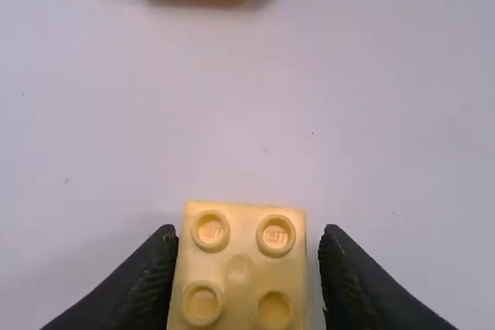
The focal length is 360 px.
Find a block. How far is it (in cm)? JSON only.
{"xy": [241, 264], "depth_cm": 8.5}
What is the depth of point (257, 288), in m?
0.083
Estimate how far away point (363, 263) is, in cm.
7.0
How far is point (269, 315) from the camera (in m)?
0.081
